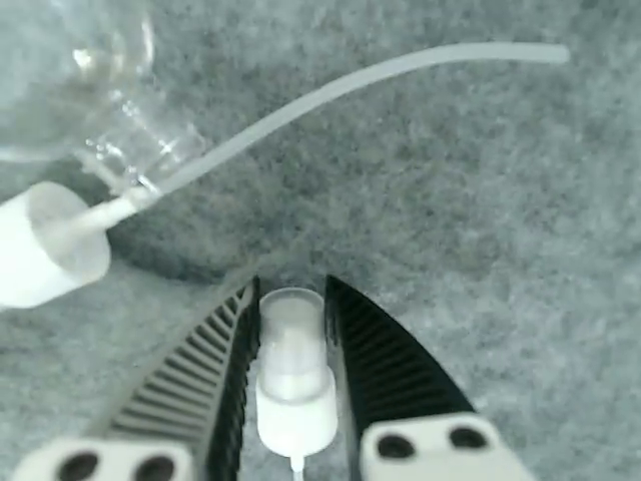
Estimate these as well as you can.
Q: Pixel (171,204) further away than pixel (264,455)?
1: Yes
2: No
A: 2
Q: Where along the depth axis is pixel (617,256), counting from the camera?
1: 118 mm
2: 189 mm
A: 1
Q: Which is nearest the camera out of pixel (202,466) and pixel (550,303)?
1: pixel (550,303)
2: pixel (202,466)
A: 2
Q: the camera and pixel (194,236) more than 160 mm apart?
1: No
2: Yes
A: 1
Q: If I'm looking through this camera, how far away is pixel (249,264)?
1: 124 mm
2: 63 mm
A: 1
